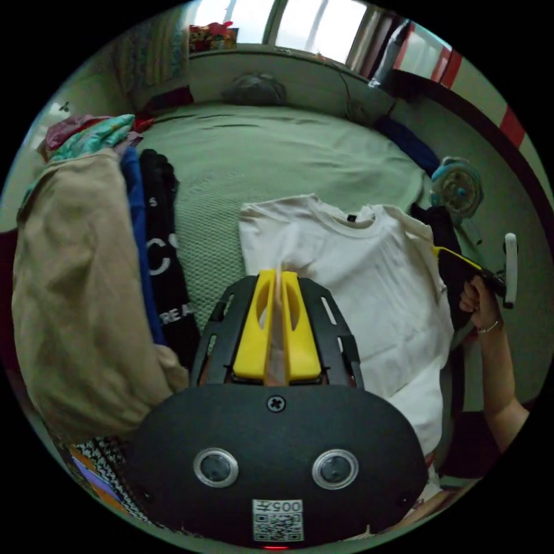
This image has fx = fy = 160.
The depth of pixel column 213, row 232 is 9.5 in.
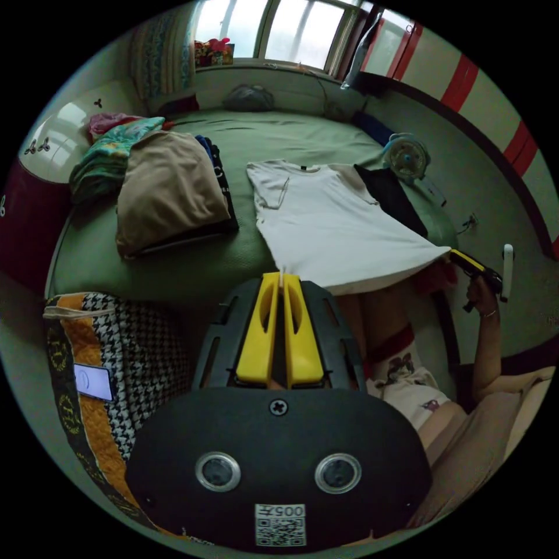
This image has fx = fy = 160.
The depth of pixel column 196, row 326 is 28.7 in.
